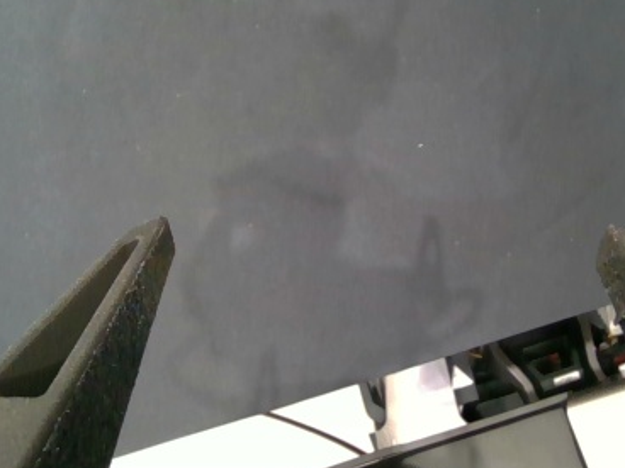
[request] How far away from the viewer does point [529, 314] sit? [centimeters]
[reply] Its depth is about 29.0 cm.
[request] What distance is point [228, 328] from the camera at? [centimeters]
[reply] That's 28.1 cm.
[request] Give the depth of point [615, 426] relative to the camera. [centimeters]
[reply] About 33.5 cm.
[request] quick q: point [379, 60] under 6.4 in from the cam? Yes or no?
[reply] No
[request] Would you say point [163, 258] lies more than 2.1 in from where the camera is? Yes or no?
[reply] Yes
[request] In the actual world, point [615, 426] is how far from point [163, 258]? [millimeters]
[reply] It comes to 331 mm.
